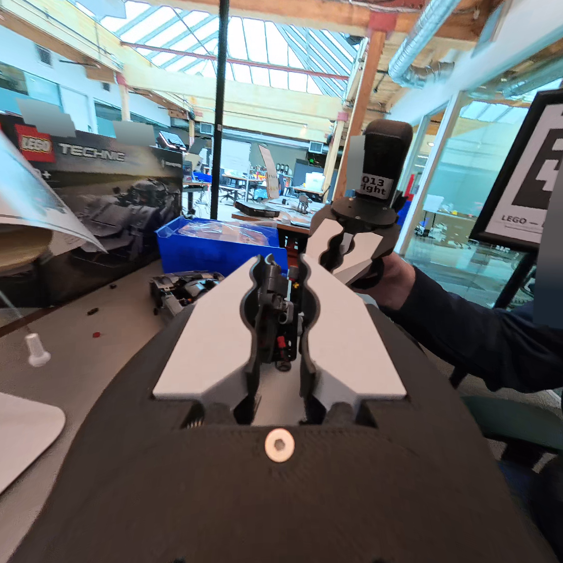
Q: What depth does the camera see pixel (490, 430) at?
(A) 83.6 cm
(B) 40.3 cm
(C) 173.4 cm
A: B
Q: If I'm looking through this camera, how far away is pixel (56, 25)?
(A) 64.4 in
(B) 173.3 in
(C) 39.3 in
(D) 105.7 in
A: B
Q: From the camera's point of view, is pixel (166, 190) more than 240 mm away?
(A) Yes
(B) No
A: A
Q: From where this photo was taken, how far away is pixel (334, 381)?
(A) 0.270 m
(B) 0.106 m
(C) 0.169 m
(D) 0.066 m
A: D
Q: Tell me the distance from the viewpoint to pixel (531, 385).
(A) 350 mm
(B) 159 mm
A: A
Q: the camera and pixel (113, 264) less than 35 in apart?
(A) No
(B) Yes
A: B
